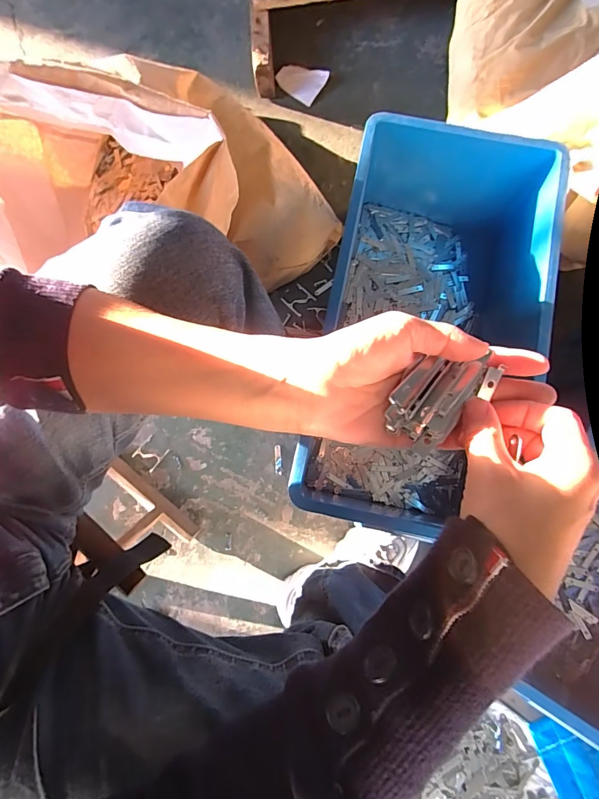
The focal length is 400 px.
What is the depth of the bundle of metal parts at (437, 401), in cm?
22.9
